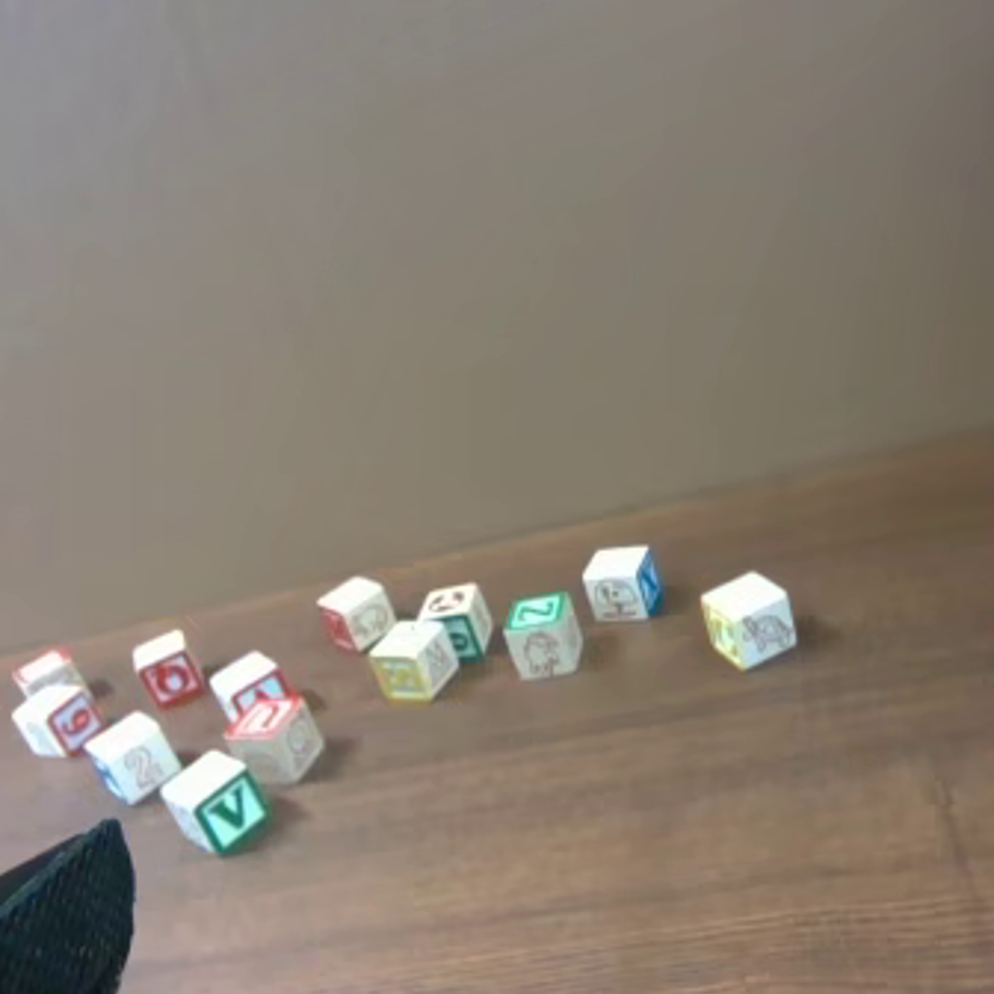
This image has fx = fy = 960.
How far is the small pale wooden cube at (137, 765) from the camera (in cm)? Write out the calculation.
Actual size: about 3.9 cm
Edges: (114, 727), (154, 792)
Apparent size = sqrt((154 - 114)^2 + (792 - 727)^2) = 76 px
Depth = focal length * actual size / apparent size = 960 * 3.9 / 76 = 49.3 cm
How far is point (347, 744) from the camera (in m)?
0.474
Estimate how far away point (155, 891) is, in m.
0.409
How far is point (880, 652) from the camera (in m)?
0.429
